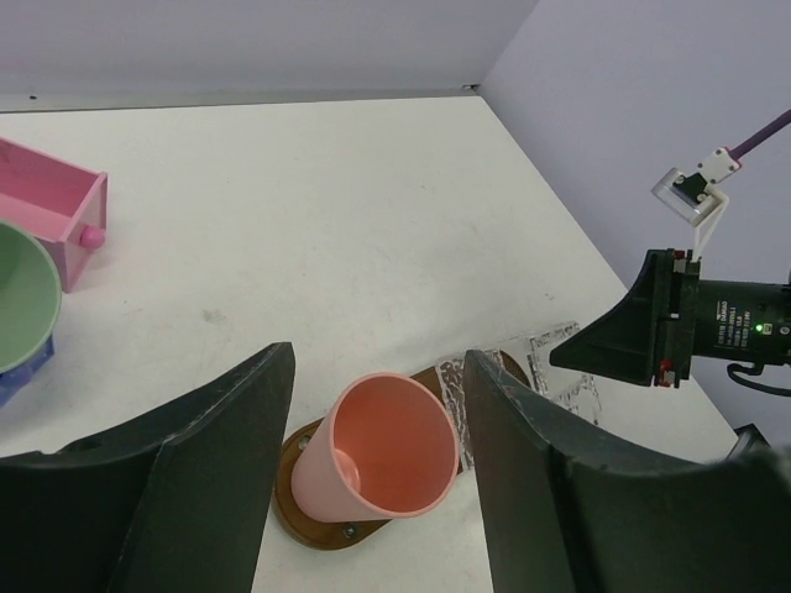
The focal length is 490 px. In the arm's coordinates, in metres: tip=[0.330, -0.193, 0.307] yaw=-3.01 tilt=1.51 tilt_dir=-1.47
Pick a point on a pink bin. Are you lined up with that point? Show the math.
Pink bin: pixel (53, 198)
Where the gripper would land, going straight down: (217, 524)
Offset right in the picture ≈ -0.192 m
Offset up in the picture ≈ 0.232 m
Picture right, in the arm's axes = (cos(yaw), sin(yaw)) = (cos(-3.01), sin(-3.01)) = (-0.991, -0.131)
Picture up, in the arm's axes = (-sin(yaw), cos(yaw)) = (0.131, -0.991)
Move = offset right × picture right + offset up × picture up = -0.192 × (-0.991, -0.131) + 0.232 × (0.131, -0.991) = (0.221, -0.205) m
Goal = tip + move = (0.330, -0.193) + (0.221, -0.205) = (0.551, -0.398) m
Distance to move = √(0.221² + (-0.205)²) = 0.301 m
Lined up (within 0.02 m)? 0.301 ≥ 0.02, so no
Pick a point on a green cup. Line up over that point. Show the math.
Green cup: pixel (29, 272)
Where the gripper would land, going straight down: (217, 524)
Offset right in the picture ≈ -0.152 m
Offset up in the picture ≈ 0.107 m
Picture right, in the arm's axes = (cos(yaw), sin(yaw)) = (cos(-3.01), sin(-3.01)) = (-0.991, -0.131)
Picture up, in the arm's axes = (-sin(yaw), cos(yaw)) = (0.131, -0.991)
Move = offset right × picture right + offset up × picture up = -0.152 × (-0.991, -0.131) + 0.107 × (0.131, -0.991) = (0.165, -0.086) m
Goal = tip + move = (0.330, -0.193) + (0.165, -0.086) = (0.495, -0.279) m
Distance to move = √(0.165² + (-0.086)²) = 0.186 m
Lined up before the move (within 0.02 m)? 0.186 ≥ 0.02, so no
